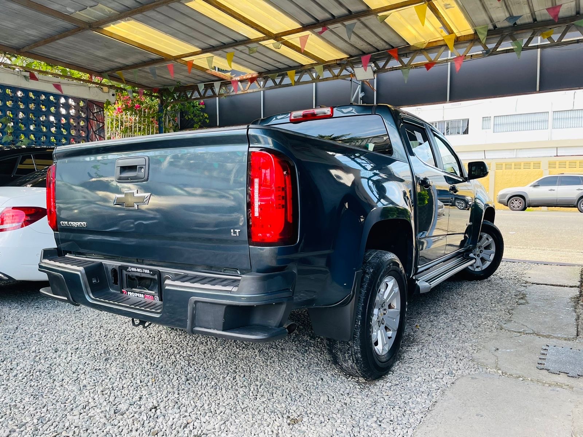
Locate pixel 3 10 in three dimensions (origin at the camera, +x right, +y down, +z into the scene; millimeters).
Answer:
(-4493, -3238, 6812)

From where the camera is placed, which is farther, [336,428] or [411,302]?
[411,302]

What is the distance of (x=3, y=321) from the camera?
3.80m

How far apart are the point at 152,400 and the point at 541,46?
833 centimetres

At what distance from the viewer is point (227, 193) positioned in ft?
6.98

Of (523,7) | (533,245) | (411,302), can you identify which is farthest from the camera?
(533,245)

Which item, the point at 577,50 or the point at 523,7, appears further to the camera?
the point at 577,50

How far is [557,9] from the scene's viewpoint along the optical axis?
632 centimetres

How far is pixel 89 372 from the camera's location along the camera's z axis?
2836 mm

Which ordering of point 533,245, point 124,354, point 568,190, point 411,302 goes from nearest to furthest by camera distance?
1. point 124,354
2. point 411,302
3. point 533,245
4. point 568,190

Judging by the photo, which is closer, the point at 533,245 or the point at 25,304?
the point at 25,304

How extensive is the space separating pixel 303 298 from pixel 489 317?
2.56m

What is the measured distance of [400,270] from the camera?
2.95 m

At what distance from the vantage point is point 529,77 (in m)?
9.80

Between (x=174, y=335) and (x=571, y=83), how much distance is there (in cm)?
1010

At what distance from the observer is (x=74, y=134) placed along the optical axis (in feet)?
42.0

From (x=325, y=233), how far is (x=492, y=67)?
9667 millimetres

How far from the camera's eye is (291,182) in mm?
2109

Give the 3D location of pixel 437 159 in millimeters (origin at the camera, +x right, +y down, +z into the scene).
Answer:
(1396, -565, 4195)

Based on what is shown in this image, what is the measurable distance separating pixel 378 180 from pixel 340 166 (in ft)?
1.55

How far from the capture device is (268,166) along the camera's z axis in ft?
6.76

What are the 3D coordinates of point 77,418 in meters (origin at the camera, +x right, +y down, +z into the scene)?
(-1.12, 1.05, 2.29)

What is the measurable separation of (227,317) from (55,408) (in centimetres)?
120
